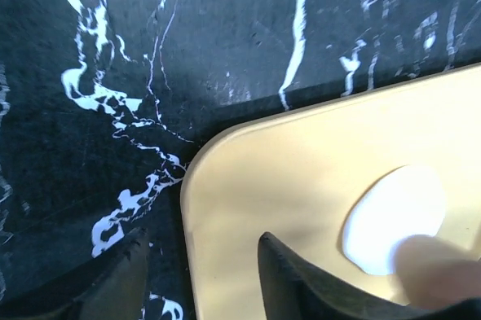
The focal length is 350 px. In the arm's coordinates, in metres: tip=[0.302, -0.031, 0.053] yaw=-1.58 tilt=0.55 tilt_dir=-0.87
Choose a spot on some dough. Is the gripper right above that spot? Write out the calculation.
Dough: pixel (399, 212)
Spot straight below the gripper: (173, 199)
Offset right in the picture ≈ 0.174 m
Offset up in the picture ≈ -0.050 m
Picture right, in the arm's axes = (cos(yaw), sin(yaw)) = (cos(-1.58), sin(-1.58)) = (-0.009, -1.000)
Picture up, in the arm's axes = (-sin(yaw), cos(yaw)) = (1.000, -0.009)
Move = offset right × picture right + offset up × picture up = 0.174 × (-0.009, -1.000) + (-0.050) × (1.000, -0.009) = (-0.052, -0.174) m
Goal = tip + move = (0.302, -0.031) + (-0.052, -0.174) = (0.250, -0.205) m
Length of the move = √((-0.052)² + (-0.174)²) = 0.182 m
Lined up (within 0.02 m)? 0.182 ≥ 0.02, so no
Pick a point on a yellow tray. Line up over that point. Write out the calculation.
Yellow tray: pixel (284, 171)
Spot straight below the gripper: (173, 199)
Offset right in the picture ≈ 0.064 m
Offset up in the picture ≈ 0.004 m
Picture right, in the arm's axes = (cos(yaw), sin(yaw)) = (cos(-1.58), sin(-1.58)) = (-0.009, -1.000)
Picture up, in the arm's axes = (-sin(yaw), cos(yaw)) = (1.000, -0.009)
Move = offset right × picture right + offset up × picture up = 0.064 × (-0.009, -1.000) + 0.004 × (1.000, -0.009) = (0.003, -0.064) m
Goal = tip + move = (0.302, -0.031) + (0.003, -0.064) = (0.305, -0.095) m
Length of the move = √(0.003² + (-0.064)²) = 0.064 m
Already lined up (within 0.02 m)? 0.064 ≥ 0.02, so no
